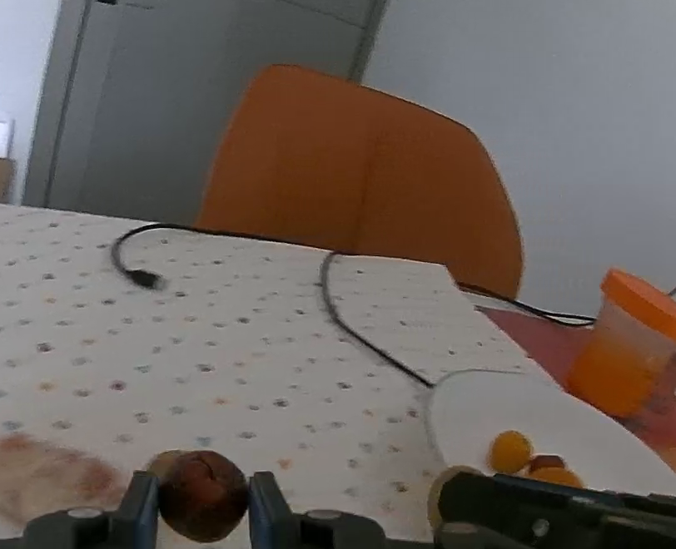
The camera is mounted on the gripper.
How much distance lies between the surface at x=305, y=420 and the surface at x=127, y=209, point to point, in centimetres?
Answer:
Roughly 149.2 cm.
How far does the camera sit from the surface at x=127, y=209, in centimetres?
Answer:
Roughly 167.5 cm.
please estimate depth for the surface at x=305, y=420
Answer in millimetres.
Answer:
Roughly 323 mm.
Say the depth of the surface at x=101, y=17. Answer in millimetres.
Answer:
Roughly 1419 mm.
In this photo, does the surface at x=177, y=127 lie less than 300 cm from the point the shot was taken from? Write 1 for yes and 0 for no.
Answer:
1
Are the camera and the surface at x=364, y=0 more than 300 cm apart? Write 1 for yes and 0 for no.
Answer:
0
